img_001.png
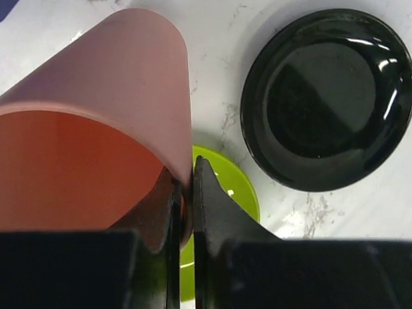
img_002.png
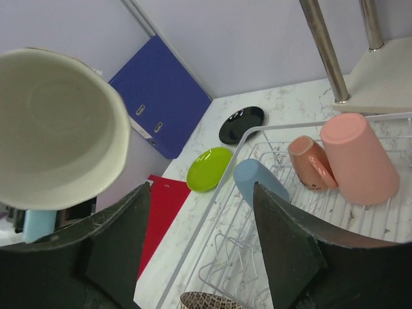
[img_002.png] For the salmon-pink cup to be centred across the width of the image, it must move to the left.
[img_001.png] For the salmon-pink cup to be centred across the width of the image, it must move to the right.
